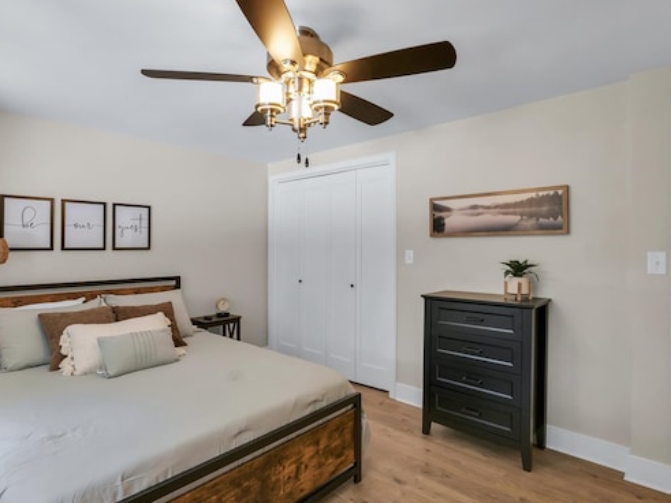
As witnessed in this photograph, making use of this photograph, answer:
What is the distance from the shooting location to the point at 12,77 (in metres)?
2.22

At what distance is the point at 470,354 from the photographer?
8.94 ft

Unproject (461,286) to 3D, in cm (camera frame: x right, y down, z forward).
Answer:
(98, 27, 320)

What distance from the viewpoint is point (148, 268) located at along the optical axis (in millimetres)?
3609

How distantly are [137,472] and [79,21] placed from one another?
1.88 meters

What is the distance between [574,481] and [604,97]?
7.66 ft

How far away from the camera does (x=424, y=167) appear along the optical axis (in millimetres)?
3405

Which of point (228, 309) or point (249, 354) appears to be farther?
point (228, 309)

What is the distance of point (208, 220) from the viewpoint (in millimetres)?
4095

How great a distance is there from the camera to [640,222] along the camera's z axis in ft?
7.95

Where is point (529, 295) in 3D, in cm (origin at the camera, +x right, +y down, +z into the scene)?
(128, 29, 271)

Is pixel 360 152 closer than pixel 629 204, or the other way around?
pixel 629 204

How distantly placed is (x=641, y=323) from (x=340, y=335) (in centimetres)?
242

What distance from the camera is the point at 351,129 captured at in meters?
3.33

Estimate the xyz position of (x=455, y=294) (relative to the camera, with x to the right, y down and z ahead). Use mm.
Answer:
(885, 317, 3011)

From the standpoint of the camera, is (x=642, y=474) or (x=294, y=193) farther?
(x=294, y=193)

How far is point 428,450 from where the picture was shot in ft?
8.94

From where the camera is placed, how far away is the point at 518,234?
291 centimetres

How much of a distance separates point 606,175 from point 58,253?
398 cm

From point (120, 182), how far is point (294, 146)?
162cm

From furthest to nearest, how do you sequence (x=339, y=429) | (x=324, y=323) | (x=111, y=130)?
(x=324, y=323) > (x=111, y=130) > (x=339, y=429)

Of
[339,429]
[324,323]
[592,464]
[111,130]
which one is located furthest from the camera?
[324,323]

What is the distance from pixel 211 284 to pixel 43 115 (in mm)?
2074
